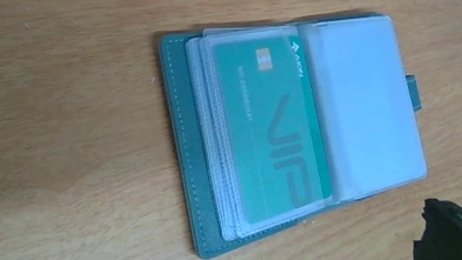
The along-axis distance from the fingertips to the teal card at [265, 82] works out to 13 centimeters.
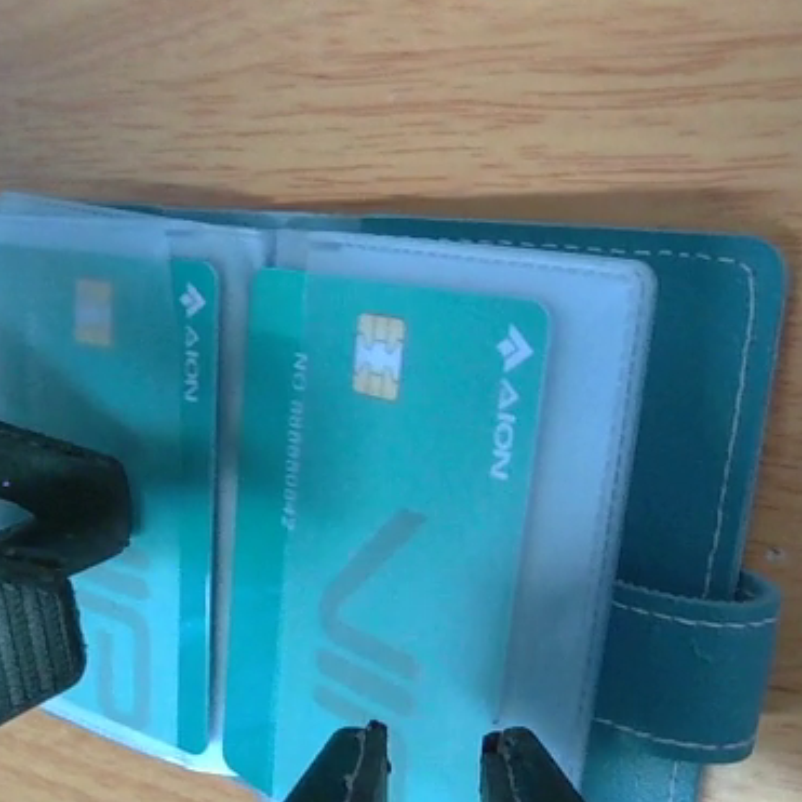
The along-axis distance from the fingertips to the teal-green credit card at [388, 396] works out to 4 centimeters.
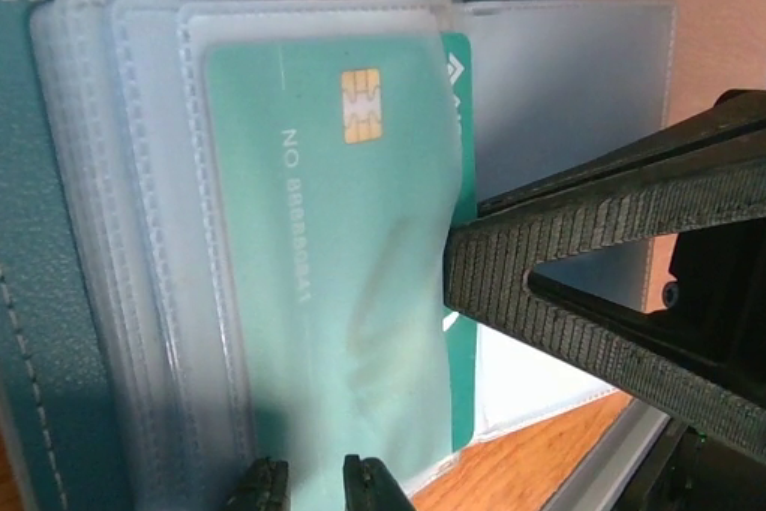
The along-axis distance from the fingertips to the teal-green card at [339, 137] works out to 2 centimeters.
